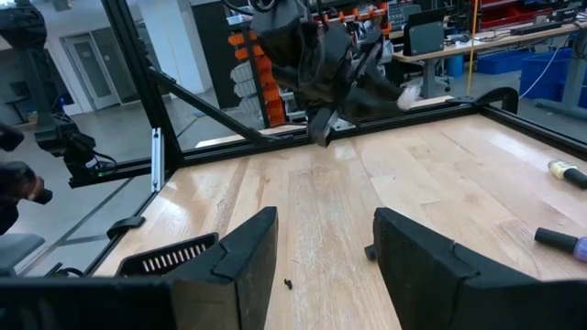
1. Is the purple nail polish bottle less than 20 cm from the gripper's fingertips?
no
